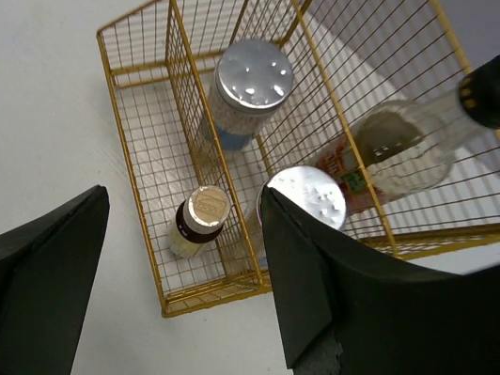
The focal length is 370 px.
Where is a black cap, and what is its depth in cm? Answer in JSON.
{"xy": [479, 87], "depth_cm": 17.1}
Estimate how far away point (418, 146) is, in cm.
22.1
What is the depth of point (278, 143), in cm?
44.1
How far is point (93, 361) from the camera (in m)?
0.367
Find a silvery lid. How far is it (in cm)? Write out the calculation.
Location: (254, 76)
Endpoints: (216, 70), (292, 81)
Size in pixels = √((292 - 216)² + (81 - 70)²) = 77 px
Real size ≈ 5.7 cm
Depth = focal length × real size / size in pixels = 370 × 5.7 / 77 = 27.4 cm
